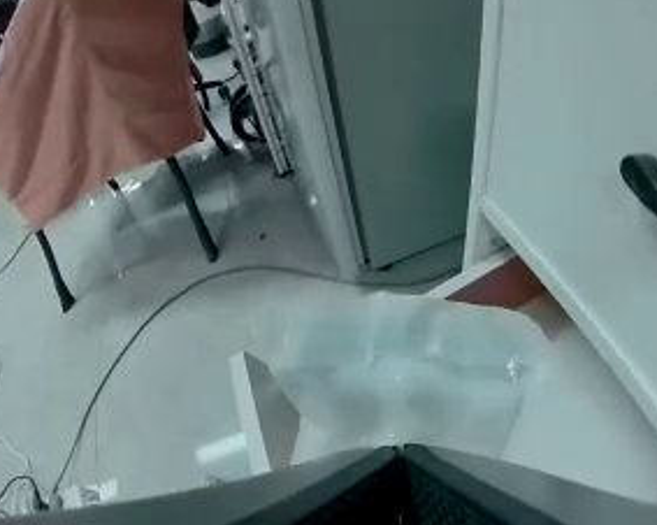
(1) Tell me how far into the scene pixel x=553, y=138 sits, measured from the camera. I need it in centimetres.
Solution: About 13.2 cm.
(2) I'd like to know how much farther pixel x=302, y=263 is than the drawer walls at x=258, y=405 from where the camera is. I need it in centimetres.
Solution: About 68.2 cm.
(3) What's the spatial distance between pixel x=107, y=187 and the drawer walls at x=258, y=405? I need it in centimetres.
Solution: About 159.3 cm.
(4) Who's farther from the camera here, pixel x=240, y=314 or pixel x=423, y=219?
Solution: Pixel x=240, y=314.
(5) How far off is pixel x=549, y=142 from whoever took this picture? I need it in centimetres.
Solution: About 13.7 cm.
